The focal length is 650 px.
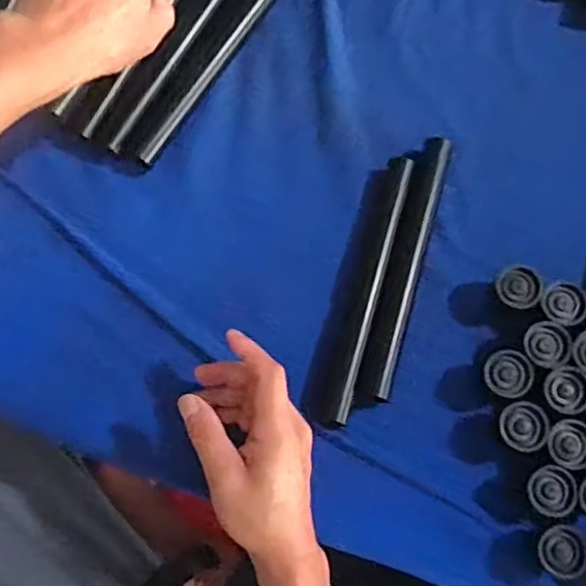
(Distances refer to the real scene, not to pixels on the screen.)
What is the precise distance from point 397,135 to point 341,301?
15.5 centimetres

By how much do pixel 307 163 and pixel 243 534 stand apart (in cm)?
30.4

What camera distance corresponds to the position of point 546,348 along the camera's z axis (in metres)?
0.482

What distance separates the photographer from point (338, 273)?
0.533 metres

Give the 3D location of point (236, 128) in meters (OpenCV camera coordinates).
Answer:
(-0.048, -0.137, 0.562)

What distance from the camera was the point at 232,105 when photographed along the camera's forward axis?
566 mm

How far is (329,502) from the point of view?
53.3cm

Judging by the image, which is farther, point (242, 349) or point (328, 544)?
point (328, 544)

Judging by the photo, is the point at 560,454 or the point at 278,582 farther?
the point at 560,454

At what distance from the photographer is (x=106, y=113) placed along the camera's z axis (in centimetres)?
55.3

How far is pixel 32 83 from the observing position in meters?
0.428

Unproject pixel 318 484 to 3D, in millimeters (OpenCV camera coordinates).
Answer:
(22, 161, 540)

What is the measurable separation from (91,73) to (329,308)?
240mm

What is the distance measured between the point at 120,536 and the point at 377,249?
339 millimetres

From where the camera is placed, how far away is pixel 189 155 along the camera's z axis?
552 millimetres

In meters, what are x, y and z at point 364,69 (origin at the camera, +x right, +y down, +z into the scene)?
(0.062, -0.193, 0.586)

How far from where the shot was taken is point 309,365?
0.511 m

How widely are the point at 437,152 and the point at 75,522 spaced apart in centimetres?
44.7

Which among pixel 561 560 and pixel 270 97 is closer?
pixel 561 560

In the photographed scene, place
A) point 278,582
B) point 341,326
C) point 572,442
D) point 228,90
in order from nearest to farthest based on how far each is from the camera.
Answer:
1. point 278,582
2. point 572,442
3. point 341,326
4. point 228,90

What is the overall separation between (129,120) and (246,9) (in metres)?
0.140

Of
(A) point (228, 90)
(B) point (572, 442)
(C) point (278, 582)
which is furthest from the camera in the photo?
(A) point (228, 90)

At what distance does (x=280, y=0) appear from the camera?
1.941 feet
